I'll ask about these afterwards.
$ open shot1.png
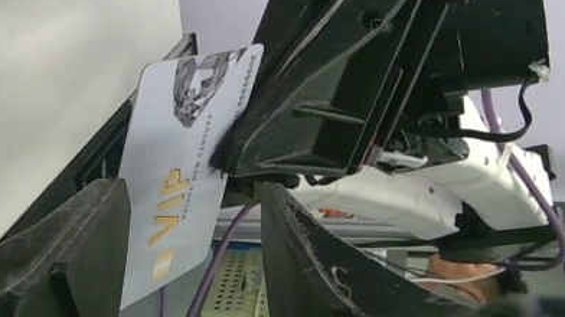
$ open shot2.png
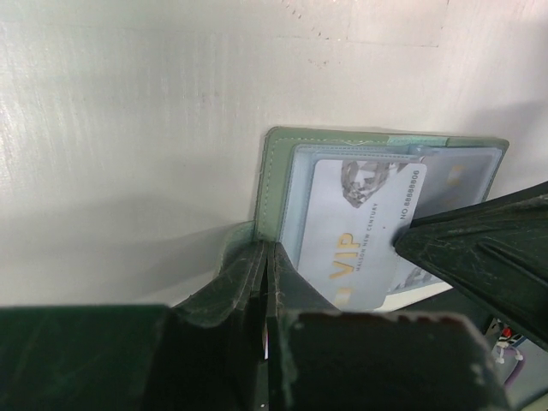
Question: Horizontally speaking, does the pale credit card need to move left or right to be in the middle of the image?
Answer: left

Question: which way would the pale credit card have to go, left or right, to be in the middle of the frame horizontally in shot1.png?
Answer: right

